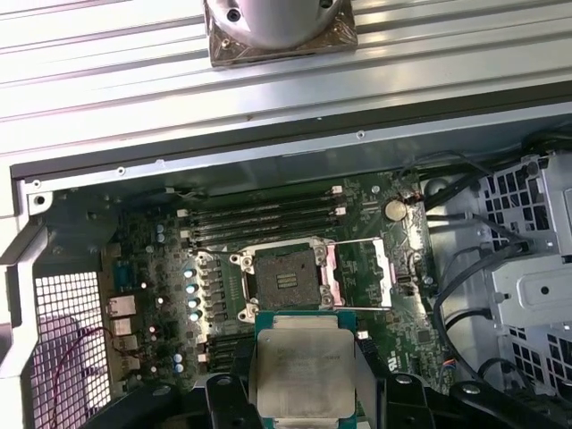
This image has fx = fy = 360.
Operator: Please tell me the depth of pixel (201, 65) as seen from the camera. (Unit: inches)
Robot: 15.2 inches
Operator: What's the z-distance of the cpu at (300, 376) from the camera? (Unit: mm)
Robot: 156 millimeters
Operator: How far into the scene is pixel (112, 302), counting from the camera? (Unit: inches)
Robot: 12.4 inches
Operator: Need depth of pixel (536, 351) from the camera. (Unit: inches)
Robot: 11.9 inches
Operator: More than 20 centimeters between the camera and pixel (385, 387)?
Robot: no
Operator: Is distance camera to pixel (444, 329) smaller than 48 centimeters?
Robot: yes
